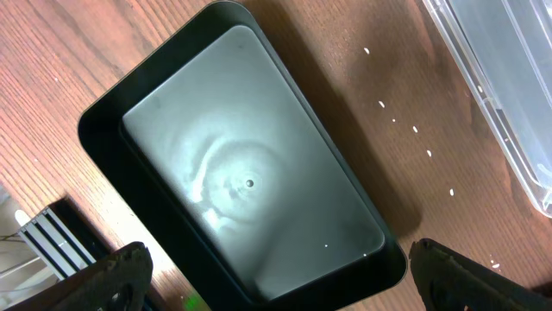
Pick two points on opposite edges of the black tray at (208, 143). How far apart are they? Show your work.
Physical size ≈ 18.6 cm
Edge pixels: (156, 238), (324, 130)
Size in pixels = √((324 - 156)² + (238 - 130)²) = 200 px
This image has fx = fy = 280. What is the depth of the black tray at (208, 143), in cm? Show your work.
Depth = focal length · physical size / size in pixels = 280 · 18.6 / 200 = 26.0 cm
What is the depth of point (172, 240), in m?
0.27
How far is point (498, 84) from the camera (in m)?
0.22
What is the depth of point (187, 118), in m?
0.27
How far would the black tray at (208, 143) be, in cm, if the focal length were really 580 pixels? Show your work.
Depth = focal length · physical size / size in pixels = 580 · 18.6 / 200 = 53.9 cm
